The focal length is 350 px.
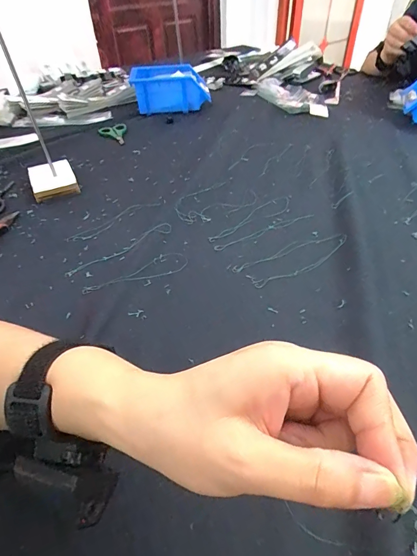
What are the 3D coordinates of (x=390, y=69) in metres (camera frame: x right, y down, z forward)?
(0.488, -0.559, 0.929)

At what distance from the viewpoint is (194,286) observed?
41.1 centimetres

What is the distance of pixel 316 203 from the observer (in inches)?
20.59

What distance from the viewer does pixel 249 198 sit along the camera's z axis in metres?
0.540

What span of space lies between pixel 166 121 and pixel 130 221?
377mm

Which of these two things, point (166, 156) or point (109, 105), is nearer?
point (166, 156)

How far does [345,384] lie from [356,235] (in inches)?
13.86

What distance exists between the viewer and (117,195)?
563 millimetres

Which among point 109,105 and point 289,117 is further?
point 109,105

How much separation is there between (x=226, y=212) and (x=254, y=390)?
0.395 meters

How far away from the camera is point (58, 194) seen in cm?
55.9

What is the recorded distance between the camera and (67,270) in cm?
43.2

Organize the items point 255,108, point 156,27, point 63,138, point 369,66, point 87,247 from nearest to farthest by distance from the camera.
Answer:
point 87,247
point 63,138
point 255,108
point 369,66
point 156,27

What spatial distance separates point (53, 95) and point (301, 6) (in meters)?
2.084

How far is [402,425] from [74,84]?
3.451 feet

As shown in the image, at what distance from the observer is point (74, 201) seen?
553mm

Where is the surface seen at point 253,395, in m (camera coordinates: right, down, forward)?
(0.019, 0.049, 0.146)

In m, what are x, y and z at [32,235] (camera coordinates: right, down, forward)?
(-0.250, -0.060, 0.492)

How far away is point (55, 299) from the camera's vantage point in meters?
0.399

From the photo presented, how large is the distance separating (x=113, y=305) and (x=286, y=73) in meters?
0.899

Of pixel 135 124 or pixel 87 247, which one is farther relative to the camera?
pixel 135 124

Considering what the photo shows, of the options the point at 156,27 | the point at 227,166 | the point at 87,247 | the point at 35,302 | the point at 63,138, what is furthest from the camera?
the point at 156,27

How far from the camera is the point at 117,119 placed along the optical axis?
801 millimetres
